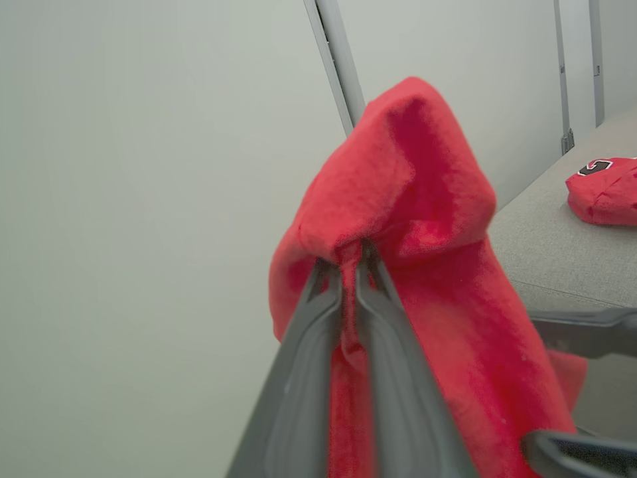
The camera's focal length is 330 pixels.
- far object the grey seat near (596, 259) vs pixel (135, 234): Pixel (135, 234)
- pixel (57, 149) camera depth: 17.6 inches
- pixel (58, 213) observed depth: 18.1 inches
